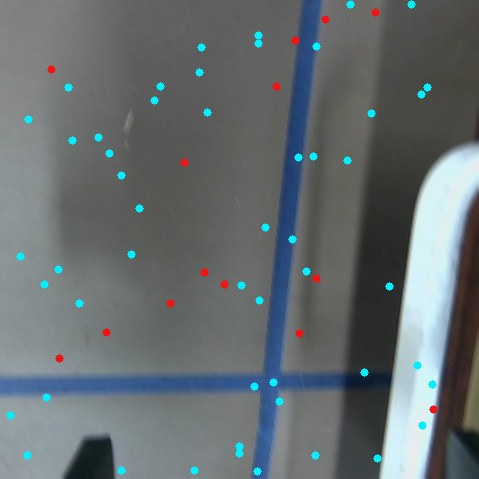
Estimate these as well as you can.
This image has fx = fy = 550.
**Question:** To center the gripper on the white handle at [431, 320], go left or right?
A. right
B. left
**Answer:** A. right

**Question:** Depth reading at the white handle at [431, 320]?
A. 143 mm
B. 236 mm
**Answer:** A. 143 mm

